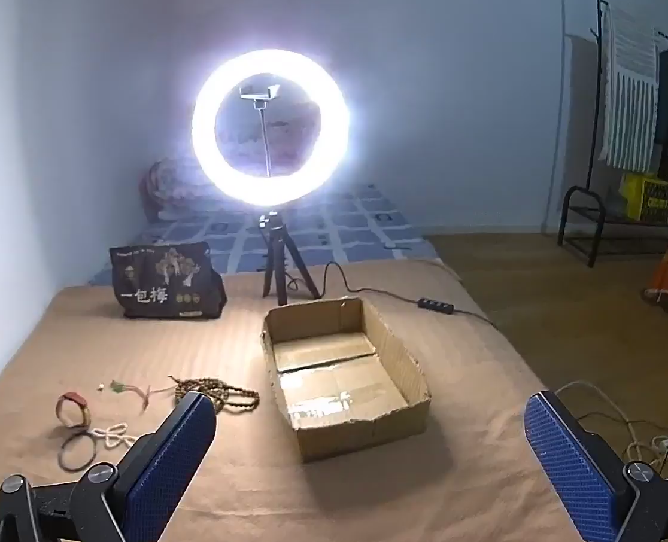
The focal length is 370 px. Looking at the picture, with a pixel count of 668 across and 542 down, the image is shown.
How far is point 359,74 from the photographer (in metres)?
1.67

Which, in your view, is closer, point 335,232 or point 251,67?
point 251,67

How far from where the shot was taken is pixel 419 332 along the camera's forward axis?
0.61 m

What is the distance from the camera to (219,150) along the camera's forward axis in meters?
0.59

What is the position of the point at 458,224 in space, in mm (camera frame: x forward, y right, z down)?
(2057, 724, -280)

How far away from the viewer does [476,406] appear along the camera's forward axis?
0.45 metres

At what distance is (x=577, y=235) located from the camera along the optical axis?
1981mm

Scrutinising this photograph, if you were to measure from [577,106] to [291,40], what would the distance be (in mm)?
1732

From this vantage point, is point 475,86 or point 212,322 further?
point 475,86

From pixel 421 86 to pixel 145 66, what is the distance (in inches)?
52.45

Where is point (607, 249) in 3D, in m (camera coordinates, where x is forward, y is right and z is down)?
(1.752, 1.614, -0.151)

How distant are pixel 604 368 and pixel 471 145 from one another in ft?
4.56

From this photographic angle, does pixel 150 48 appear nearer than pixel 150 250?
No

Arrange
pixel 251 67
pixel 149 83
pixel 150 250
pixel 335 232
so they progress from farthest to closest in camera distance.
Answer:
1. pixel 149 83
2. pixel 335 232
3. pixel 150 250
4. pixel 251 67

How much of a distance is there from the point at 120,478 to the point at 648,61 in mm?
2484

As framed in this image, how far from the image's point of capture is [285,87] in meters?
0.54

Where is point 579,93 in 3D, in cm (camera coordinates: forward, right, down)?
(172.2, 148.4, -113.8)

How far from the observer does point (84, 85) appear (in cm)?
80.7

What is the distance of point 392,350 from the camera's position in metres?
0.51

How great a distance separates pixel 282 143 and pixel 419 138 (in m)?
0.86

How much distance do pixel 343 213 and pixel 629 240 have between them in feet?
6.55

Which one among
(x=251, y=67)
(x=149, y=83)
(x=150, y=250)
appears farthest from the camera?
(x=149, y=83)

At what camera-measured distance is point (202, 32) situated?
1.48 m
